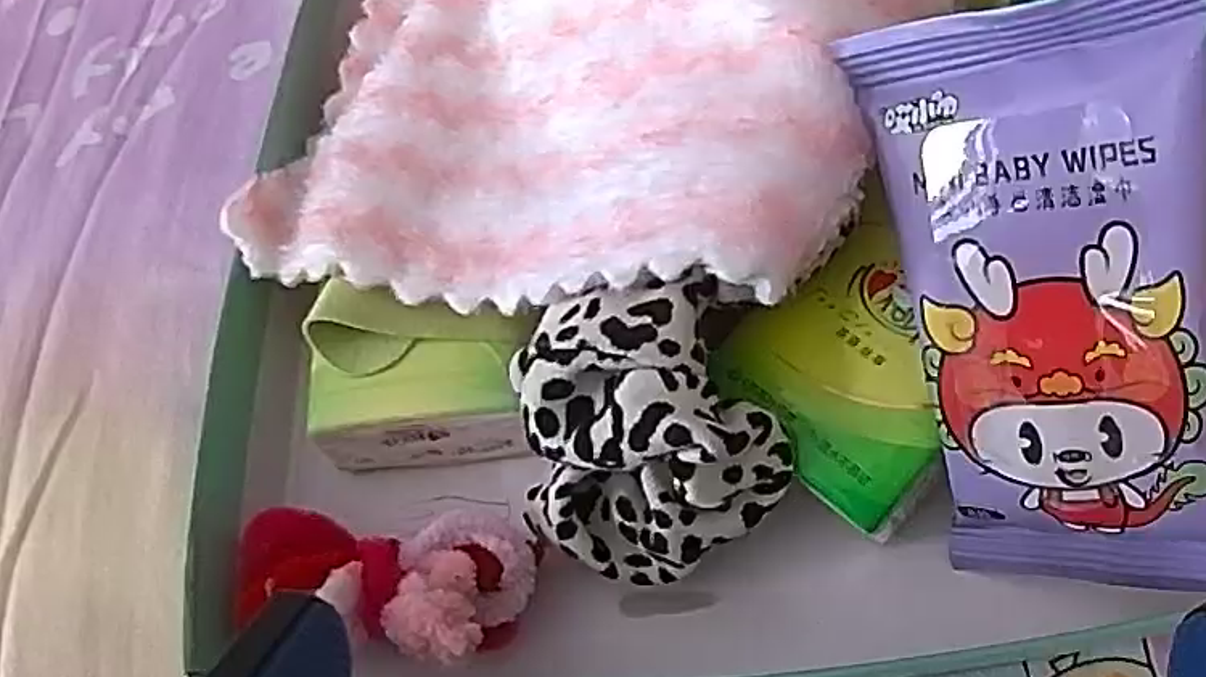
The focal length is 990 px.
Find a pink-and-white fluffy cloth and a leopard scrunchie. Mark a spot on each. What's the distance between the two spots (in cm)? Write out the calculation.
Pink-and-white fluffy cloth: pixel (607, 79), depth ≈ 18.1 cm
Leopard scrunchie: pixel (647, 449), depth ≈ 15.6 cm
Gap across the image ≈ 6.6 cm
Depth gap = 18.1 - 15.6 = 2.5 cm
Total distance = √(gap across the image² + depth gap²) = √(6.6² + 2.5²) = 7.1 cm
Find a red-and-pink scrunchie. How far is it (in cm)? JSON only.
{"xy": [397, 570], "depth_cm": 16.7}
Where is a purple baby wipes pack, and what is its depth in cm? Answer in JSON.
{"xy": [1057, 272], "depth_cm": 14.4}
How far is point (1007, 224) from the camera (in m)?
0.146
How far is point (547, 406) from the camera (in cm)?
16.3
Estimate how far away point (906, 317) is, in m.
0.175
